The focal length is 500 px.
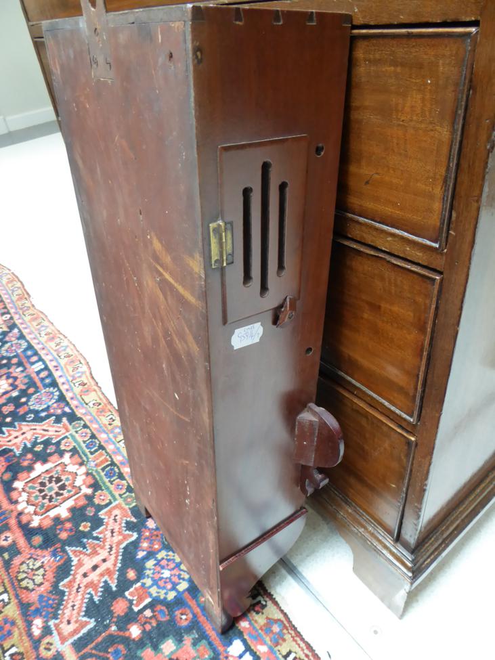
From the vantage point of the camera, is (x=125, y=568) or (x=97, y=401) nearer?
(x=125, y=568)

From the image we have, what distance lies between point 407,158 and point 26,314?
6.52ft

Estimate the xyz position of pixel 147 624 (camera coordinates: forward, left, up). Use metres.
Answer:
(1.07, 0.22, -0.64)

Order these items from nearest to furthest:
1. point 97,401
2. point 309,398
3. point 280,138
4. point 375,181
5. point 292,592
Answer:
1. point 280,138
2. point 375,181
3. point 309,398
4. point 292,592
5. point 97,401

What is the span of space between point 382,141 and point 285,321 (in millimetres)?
301

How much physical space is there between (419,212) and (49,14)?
4.63 feet

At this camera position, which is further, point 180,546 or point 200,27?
point 180,546

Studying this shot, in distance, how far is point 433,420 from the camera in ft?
2.80

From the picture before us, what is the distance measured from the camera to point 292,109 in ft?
2.07

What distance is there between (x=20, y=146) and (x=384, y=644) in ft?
17.8

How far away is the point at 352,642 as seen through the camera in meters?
1.04

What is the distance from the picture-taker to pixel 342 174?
0.81 metres

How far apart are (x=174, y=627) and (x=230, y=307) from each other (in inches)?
30.7

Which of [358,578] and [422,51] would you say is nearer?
[422,51]

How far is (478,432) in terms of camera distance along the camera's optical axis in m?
1.04

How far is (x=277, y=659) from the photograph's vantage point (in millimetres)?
1009

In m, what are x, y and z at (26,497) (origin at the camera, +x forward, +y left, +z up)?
(1.39, 0.62, -0.47)

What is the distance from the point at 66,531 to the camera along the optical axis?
4.24 ft

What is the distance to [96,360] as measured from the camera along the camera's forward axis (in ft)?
6.37

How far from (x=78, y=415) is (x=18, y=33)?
18.7 ft

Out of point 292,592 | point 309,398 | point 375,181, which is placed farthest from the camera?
point 292,592

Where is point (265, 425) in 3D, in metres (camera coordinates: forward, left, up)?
(0.86, -0.03, -0.16)

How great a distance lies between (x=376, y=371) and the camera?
916mm
